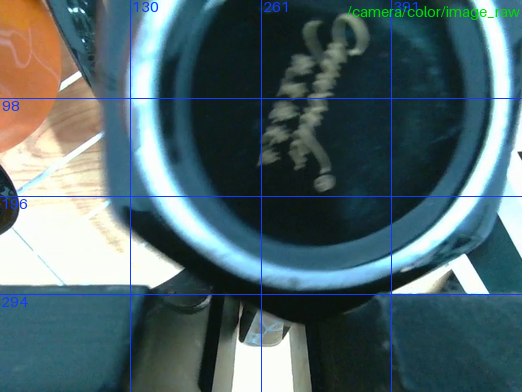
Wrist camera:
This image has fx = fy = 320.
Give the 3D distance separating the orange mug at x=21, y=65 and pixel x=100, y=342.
13 centimetres
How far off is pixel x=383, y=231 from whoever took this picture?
5 centimetres
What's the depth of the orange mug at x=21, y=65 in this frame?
12 centimetres
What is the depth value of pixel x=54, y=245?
19 centimetres
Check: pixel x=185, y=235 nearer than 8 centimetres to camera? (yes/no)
yes
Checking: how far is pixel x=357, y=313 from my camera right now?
4 centimetres
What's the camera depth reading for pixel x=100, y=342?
3 centimetres
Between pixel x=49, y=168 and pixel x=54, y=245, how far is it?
5 centimetres
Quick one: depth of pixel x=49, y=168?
18 centimetres
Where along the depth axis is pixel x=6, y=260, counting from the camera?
19 centimetres
